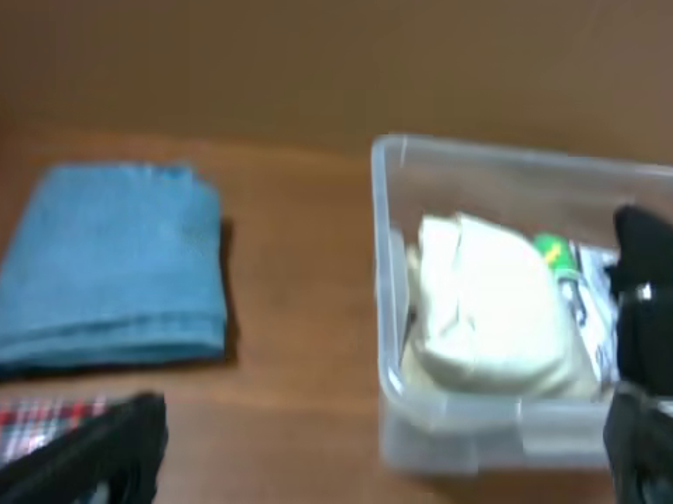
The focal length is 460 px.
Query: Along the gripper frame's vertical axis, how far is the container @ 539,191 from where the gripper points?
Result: In the tool frame, the vertical correction needed to align with the container @ 539,191 is 2.9 inches down.
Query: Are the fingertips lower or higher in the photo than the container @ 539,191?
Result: The fingertips are lower in the photo.
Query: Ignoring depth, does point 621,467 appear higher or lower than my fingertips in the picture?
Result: Point 621,467 is lower in the picture.
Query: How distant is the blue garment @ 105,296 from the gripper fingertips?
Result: 13.7 inches, roughly.
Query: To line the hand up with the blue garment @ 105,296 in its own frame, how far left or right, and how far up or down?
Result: It's 8.9 inches to the left and 4.6 inches down in the gripper's frame.
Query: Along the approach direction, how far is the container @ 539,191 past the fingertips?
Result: Around 14.6 inches to go.
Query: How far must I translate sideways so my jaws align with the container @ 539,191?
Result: Around 5.9 inches to the right.
